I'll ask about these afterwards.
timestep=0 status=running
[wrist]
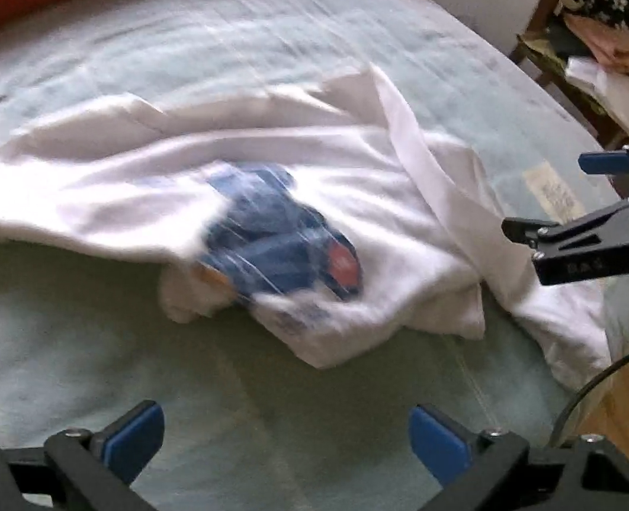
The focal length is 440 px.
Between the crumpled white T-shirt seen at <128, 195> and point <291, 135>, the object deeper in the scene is point <291, 135>.
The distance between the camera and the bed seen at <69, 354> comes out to 25 cm.
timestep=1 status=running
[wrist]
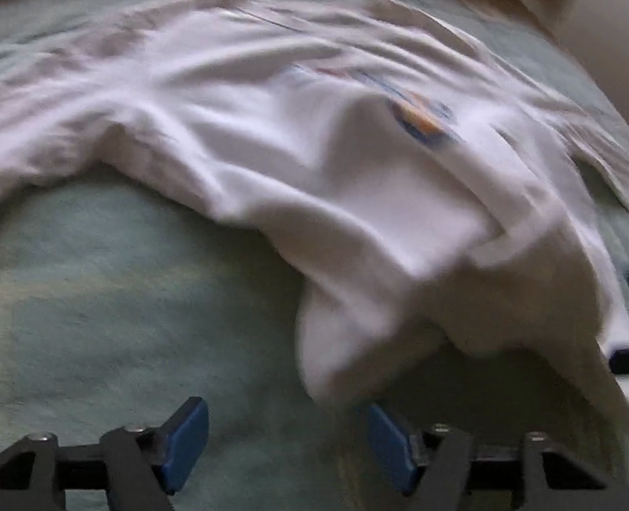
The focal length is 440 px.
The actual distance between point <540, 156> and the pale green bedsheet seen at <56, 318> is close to 39 cm.
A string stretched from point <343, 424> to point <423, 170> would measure 12 cm.
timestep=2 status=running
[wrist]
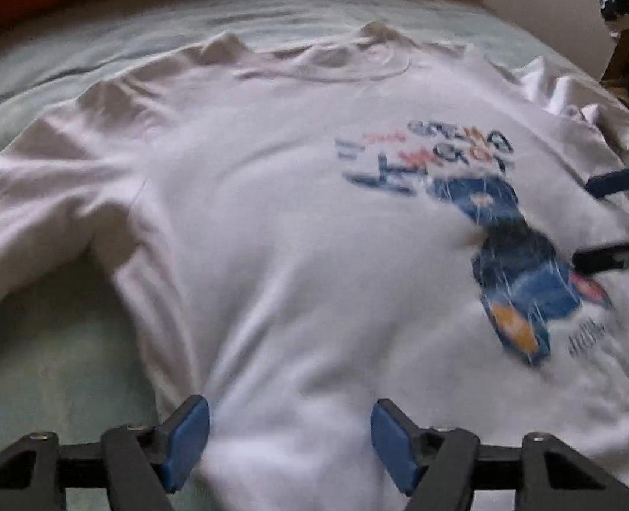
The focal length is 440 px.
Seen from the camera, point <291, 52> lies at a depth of 33 cm.
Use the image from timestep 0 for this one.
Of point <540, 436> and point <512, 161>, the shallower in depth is point <540, 436>.
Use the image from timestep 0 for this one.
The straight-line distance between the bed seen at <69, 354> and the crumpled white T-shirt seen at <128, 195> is 11 cm.
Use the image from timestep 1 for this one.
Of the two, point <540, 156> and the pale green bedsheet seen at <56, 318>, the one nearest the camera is the pale green bedsheet seen at <56, 318>.
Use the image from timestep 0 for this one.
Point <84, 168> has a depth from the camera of 33 cm.
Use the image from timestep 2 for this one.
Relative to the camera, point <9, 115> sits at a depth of 25 cm.
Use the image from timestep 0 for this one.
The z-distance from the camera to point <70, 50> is 42 cm.
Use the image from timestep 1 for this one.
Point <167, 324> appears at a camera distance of 19 cm.
